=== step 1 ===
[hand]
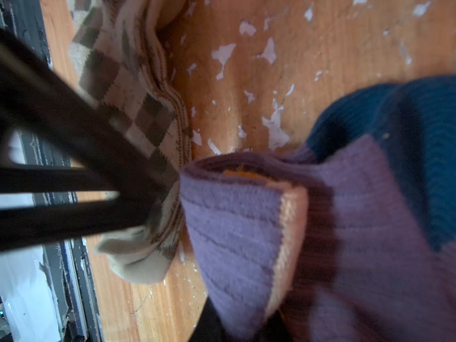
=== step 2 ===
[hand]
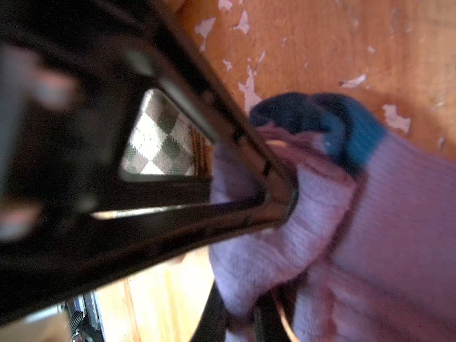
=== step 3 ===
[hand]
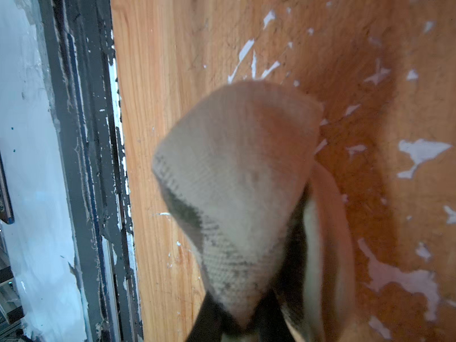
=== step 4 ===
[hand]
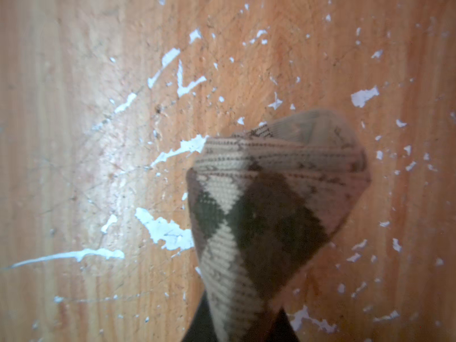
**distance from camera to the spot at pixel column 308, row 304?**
128 mm

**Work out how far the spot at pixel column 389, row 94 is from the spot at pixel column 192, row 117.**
125 mm

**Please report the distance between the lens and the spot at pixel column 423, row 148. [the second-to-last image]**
66 mm

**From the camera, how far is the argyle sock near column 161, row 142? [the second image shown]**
123 mm

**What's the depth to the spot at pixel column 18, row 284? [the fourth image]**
103 mm

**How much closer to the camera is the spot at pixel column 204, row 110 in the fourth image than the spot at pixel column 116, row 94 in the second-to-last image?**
61 mm

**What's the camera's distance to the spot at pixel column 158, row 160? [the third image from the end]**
127 mm

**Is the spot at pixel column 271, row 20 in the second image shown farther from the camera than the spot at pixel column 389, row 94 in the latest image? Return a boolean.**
False

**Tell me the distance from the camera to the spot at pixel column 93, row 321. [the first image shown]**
234 mm

